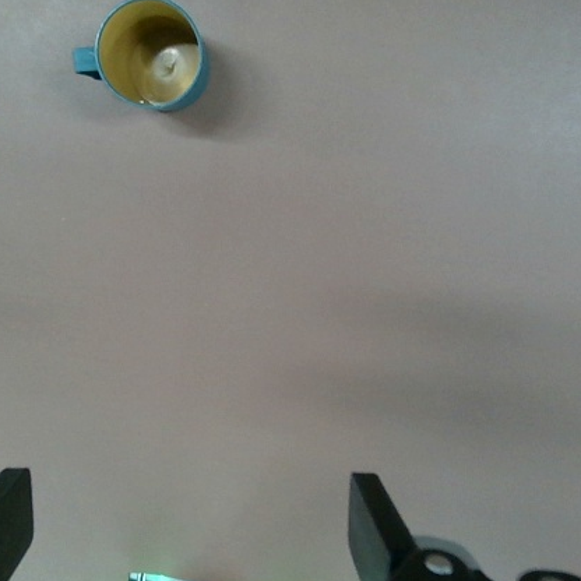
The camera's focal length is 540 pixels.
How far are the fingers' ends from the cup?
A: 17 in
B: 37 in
A
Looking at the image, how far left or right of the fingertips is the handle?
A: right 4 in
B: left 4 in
B
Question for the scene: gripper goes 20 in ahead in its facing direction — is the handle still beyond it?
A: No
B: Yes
A
